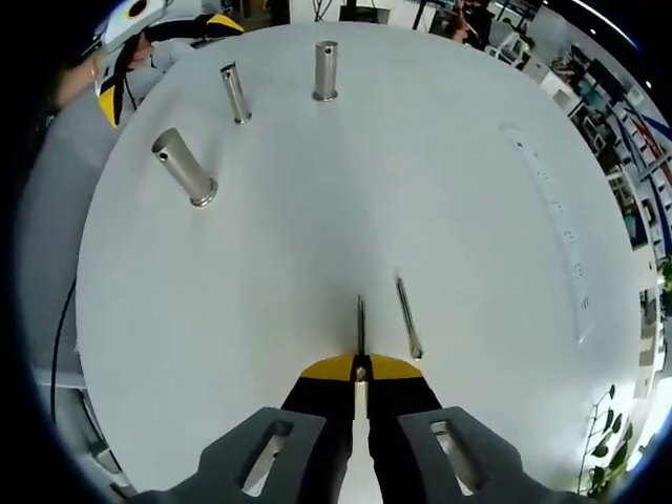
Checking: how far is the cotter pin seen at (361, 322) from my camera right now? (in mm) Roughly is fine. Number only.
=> 128
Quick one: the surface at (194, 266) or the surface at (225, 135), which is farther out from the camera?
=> surface at (225, 135)
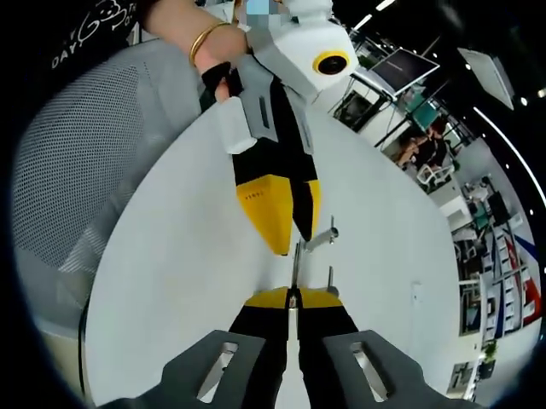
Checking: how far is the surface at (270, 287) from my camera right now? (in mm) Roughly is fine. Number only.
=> 205
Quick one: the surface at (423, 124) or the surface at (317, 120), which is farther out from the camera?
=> surface at (423, 124)
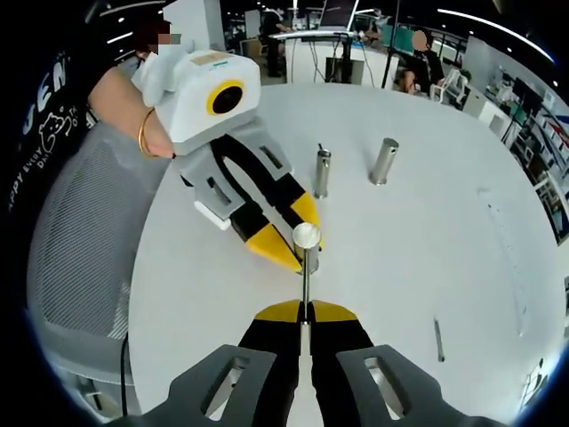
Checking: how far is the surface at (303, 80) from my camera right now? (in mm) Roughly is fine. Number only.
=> 1595
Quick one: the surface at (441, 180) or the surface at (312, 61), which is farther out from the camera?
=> surface at (312, 61)
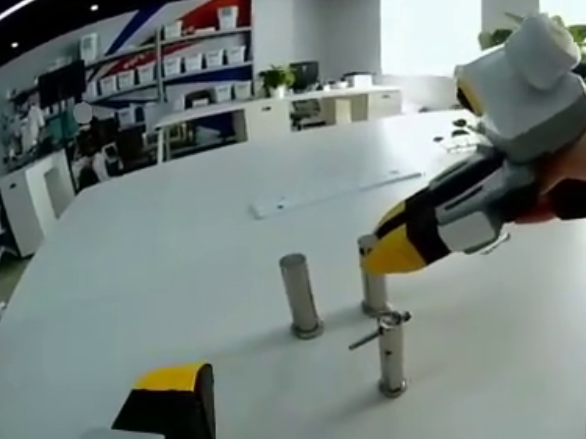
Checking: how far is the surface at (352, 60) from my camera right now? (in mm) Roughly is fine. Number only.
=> 4551
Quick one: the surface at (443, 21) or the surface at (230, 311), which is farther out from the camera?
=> surface at (443, 21)
